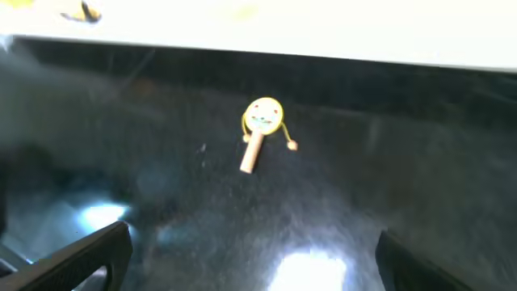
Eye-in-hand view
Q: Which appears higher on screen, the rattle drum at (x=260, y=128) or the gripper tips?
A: the rattle drum at (x=260, y=128)
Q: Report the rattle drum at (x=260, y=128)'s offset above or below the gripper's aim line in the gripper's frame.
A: 0.064 metres down
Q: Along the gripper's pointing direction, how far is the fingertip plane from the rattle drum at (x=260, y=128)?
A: 0.234 metres
